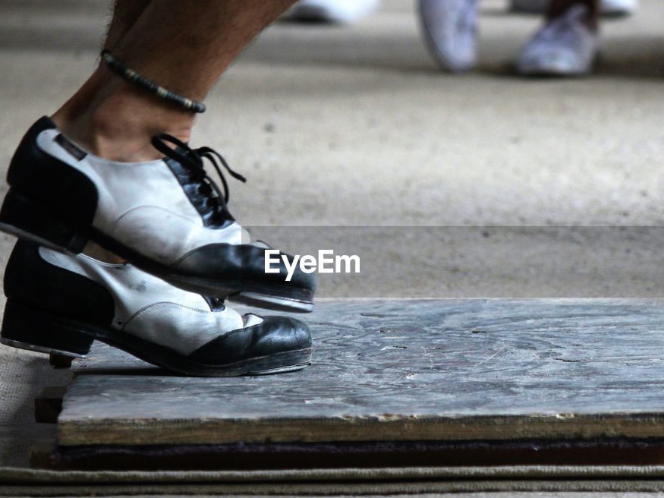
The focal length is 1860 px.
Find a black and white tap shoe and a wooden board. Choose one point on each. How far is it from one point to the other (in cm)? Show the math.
Black and white tap shoe: pixel (144, 217), depth ≈ 141.0 cm
Wooden board: pixel (411, 457), depth ≈ 139.0 cm
Difference in the image plane ≈ 27.0 cm
Depth difference = 141.0 − 139.0 = 2.0 cm
Distance = √(difference in the image plane² + depth difference²) = √(27.0² + 2.0²) = 27.1 cm
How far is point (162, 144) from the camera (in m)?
1.42
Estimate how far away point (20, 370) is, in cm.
160.6
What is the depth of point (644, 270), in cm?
192.4
